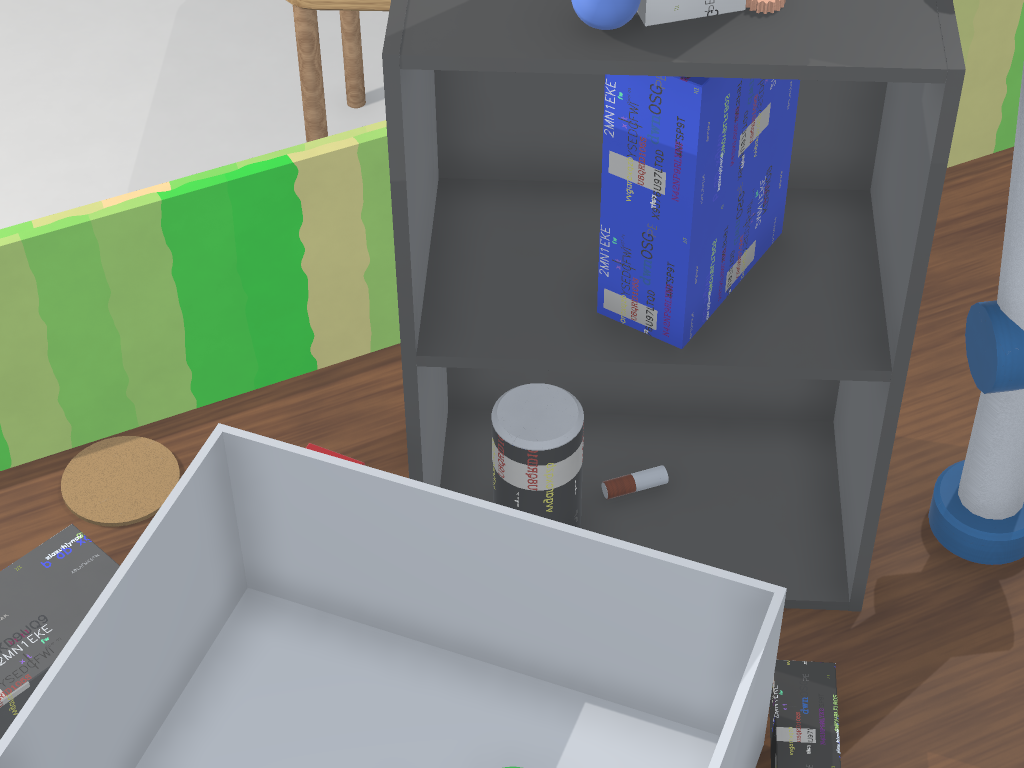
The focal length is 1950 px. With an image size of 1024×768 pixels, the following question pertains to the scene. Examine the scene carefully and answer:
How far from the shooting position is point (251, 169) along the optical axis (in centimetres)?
157.7

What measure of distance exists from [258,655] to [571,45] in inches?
20.88

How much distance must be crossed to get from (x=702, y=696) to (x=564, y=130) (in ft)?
1.32

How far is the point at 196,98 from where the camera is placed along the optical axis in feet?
9.53

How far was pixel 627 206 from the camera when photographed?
1215 mm

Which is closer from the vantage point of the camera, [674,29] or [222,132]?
[674,29]

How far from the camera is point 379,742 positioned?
4.412ft

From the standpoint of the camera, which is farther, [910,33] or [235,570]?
[235,570]

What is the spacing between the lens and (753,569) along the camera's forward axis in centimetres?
144.3

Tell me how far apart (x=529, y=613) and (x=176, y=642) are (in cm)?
24.4

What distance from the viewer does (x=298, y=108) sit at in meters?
2.89

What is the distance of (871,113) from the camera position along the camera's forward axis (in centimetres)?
133.5

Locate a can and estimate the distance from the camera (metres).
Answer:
(539,452), 1.370 metres

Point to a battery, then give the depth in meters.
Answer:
(635, 482), 1.488 meters

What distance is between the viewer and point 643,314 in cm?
126.9

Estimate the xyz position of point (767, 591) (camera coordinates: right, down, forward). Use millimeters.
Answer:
(160, 130, 1224)

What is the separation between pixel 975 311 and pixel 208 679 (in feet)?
1.96

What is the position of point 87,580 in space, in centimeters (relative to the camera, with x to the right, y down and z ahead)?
(-29.7, 13.7, 136.4)
